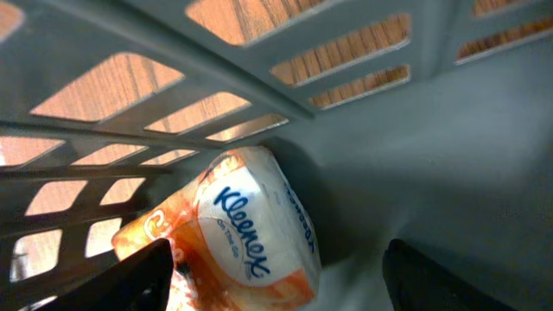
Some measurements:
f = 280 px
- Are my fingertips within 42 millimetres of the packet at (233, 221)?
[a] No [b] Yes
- b
